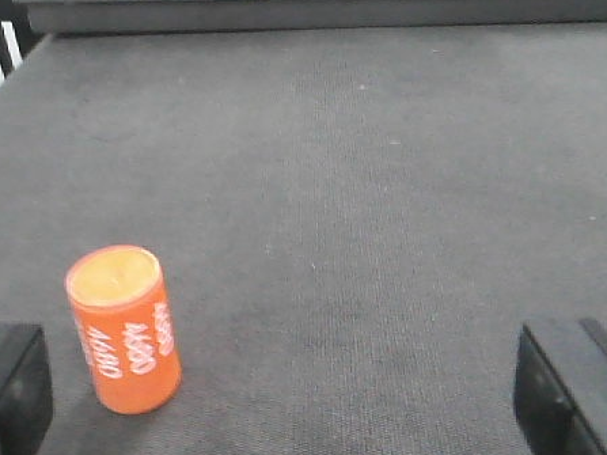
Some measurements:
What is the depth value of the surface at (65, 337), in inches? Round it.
Around 16 inches.
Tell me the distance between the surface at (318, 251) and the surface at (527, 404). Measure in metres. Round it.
Around 0.38 metres.
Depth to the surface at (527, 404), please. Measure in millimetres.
Around 106 millimetres.
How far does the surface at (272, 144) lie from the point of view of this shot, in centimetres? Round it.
Around 60 centimetres.
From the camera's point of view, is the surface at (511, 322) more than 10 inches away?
Yes.
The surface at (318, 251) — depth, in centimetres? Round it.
Around 48 centimetres.
